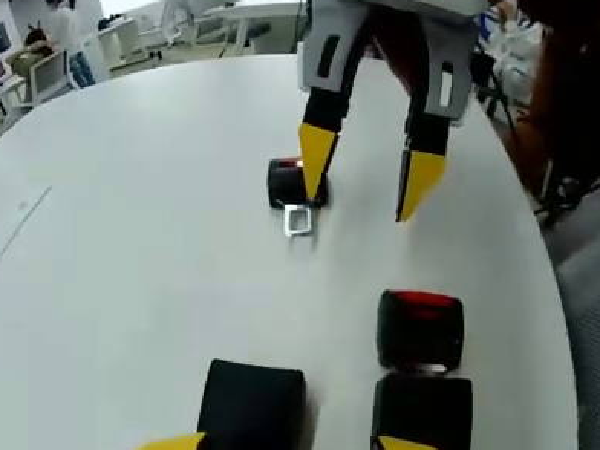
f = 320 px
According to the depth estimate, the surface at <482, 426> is 141 mm from the camera.
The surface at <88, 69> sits 2452 mm from the camera.
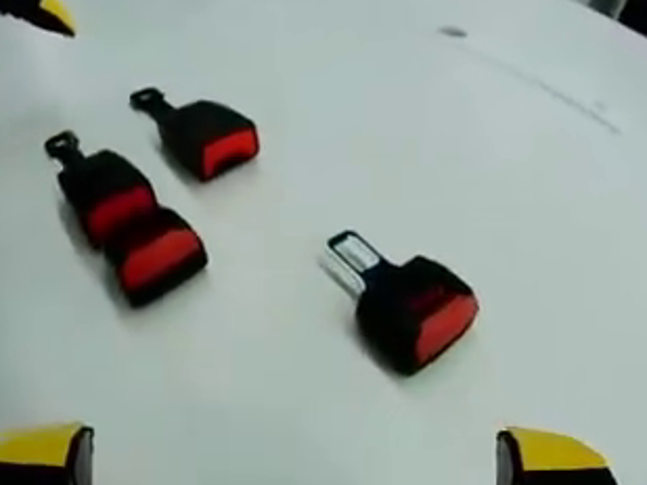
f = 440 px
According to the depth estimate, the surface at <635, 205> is 318 mm from the camera.
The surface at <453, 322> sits 212 mm from the camera.
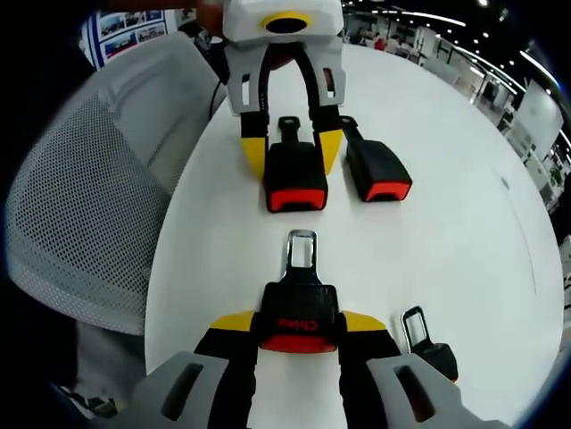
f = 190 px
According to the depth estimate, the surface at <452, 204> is 176 mm from the camera.
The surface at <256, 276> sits 141 mm from the camera.
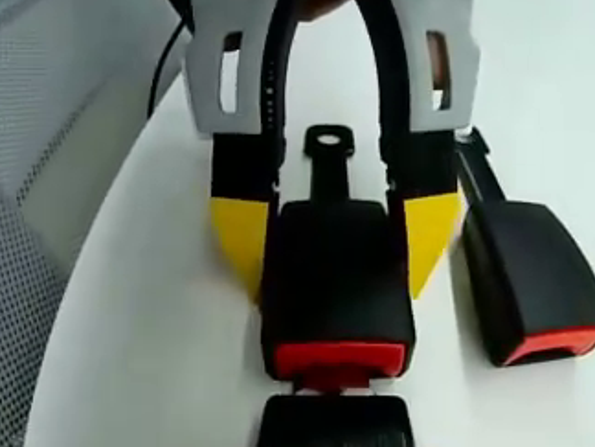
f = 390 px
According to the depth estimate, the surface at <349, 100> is 265 mm from the camera.
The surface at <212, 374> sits 144 mm from the camera.
